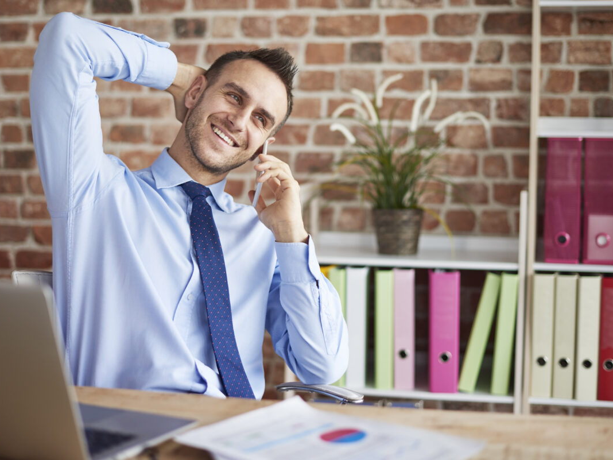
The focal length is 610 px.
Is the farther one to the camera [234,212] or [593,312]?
[593,312]

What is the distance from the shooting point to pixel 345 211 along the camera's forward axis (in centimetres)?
249

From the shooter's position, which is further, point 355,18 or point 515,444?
point 355,18

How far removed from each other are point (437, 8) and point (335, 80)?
0.48 m

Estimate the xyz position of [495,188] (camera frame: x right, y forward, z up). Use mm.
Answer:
(738, 2369, 164)

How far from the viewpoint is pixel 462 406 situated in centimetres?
238

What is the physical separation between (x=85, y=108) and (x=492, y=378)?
1.60m

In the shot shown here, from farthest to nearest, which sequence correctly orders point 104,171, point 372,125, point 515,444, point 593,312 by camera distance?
point 372,125 → point 593,312 → point 104,171 → point 515,444

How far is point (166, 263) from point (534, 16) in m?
1.50

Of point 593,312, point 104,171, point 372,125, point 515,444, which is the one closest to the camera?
point 515,444

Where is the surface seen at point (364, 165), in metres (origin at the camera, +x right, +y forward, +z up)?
(0.23, 2.38, 0.25)

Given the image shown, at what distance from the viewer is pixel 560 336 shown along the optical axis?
201 cm

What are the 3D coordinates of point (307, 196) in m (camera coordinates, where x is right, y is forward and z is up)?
(0.01, 2.42, 0.13)

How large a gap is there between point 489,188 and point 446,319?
0.61 meters

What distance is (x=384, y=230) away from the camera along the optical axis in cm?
219

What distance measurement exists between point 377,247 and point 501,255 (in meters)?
0.47

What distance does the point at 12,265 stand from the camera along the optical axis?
2.71 meters

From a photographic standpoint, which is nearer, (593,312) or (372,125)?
(593,312)

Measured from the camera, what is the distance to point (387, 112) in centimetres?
242

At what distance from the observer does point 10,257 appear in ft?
8.89

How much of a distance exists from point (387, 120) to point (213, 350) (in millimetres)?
1380

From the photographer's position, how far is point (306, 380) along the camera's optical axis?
1510 mm

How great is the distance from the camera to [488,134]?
7.71 ft
